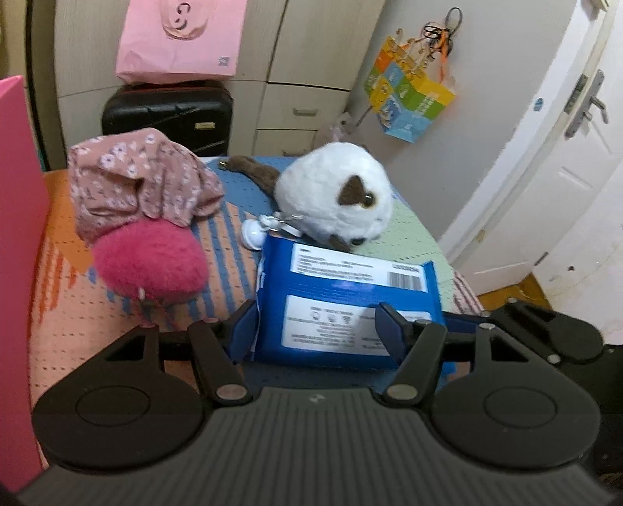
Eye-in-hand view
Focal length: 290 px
- How far does the camera sit from point (416, 151)?
- Around 77.7 cm.
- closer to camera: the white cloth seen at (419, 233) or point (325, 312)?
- I can't answer that: there isn't a white cloth in the photo.
- How far into the scene is the floral cloth seen at (140, 175), counting from the camera?
- Around 11.4 cm.
- Depth reading at point (442, 183)?
- Around 71.0 cm.
- Along the viewing direction, how far away is the small white keychain seen at (253, 233)?
- Around 18.6 cm.
- What depth does the camera see the white plush cat seen at (334, 191) at?
- Around 17.1 cm.
